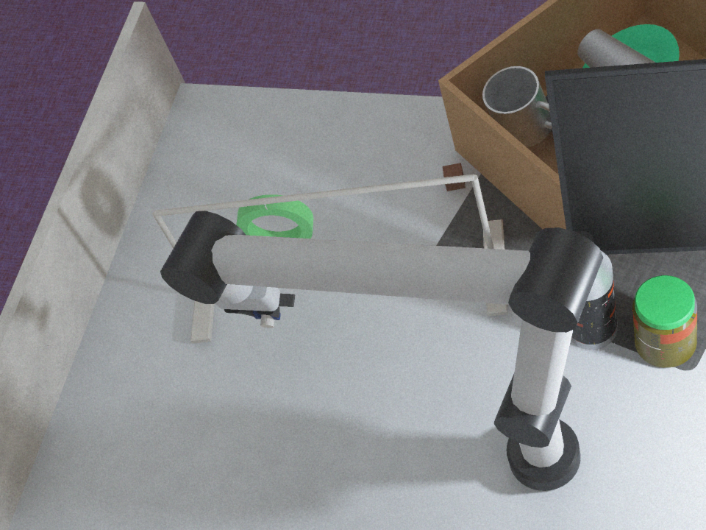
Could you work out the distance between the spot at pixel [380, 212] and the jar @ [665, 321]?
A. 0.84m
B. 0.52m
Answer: B
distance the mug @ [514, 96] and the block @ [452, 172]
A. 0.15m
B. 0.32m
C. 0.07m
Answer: A
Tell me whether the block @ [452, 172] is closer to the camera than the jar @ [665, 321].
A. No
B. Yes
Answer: A
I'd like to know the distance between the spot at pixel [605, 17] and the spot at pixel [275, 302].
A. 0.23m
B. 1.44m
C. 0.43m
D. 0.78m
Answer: D
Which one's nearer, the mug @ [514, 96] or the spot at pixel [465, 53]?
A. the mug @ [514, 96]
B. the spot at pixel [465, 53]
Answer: A
